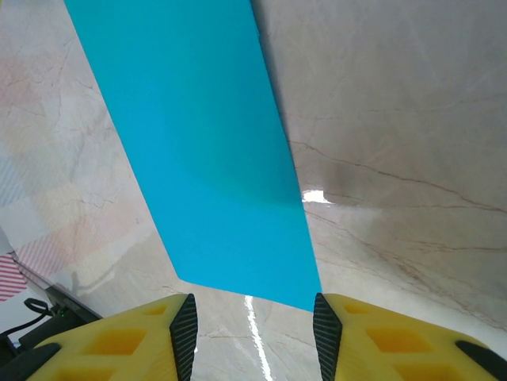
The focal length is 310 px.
Question: How far forward of the tool tip is the teal paper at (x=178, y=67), along the tool axis?
Answer: 0.06 m

Question: side-to-side offset of the teal paper from fingertips
Answer: 0.03 m to the left

Question: Vertical misalignment, gripper frame, to the teal paper: how much and which way?
Answer: 0.06 m up

